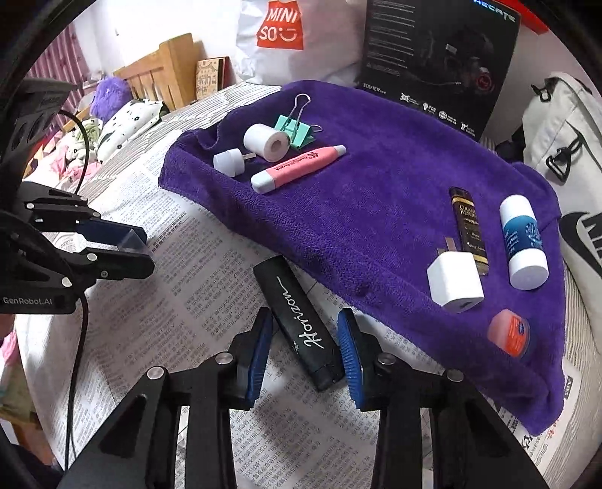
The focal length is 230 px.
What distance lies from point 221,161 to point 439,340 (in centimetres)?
19.1

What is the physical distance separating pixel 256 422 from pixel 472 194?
24.9cm

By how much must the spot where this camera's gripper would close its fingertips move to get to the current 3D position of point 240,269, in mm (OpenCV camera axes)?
(-43, -29, 15)

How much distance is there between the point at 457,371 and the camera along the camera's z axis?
65mm

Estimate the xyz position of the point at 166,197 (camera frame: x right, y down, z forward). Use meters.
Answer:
(-0.129, -0.055, 0.182)

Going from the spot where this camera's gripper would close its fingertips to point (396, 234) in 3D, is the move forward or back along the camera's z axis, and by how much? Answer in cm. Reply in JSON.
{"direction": "forward", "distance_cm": 2.2}

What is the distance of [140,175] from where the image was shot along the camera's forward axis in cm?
20.1

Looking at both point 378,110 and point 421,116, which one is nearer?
point 421,116

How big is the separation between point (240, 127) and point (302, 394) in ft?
0.740

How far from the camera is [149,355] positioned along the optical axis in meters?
0.110

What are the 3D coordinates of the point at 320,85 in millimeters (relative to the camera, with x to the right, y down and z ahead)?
(18, -216, 234)

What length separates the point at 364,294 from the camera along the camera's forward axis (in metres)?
0.113

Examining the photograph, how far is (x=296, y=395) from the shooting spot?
10.5cm

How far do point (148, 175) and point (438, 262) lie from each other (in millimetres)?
276

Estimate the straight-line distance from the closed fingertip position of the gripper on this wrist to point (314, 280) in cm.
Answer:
2.4

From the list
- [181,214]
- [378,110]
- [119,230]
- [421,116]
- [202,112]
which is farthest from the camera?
[202,112]

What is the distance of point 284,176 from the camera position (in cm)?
16.7

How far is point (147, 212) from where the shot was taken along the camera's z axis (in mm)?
174

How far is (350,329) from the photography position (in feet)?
0.321

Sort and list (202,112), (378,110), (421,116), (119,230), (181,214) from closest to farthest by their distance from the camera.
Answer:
(119,230) → (181,214) → (421,116) → (378,110) → (202,112)

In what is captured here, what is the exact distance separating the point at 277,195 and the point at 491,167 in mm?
220

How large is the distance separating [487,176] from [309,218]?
0.197 m

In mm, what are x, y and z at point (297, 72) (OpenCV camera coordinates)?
(-13, -287, 276)

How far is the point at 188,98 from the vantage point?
0.610 meters

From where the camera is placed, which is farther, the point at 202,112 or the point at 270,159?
the point at 202,112

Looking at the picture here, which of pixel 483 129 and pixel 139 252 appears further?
pixel 483 129

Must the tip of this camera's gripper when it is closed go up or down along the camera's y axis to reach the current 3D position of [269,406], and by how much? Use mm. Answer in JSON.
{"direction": "down", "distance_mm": 42}
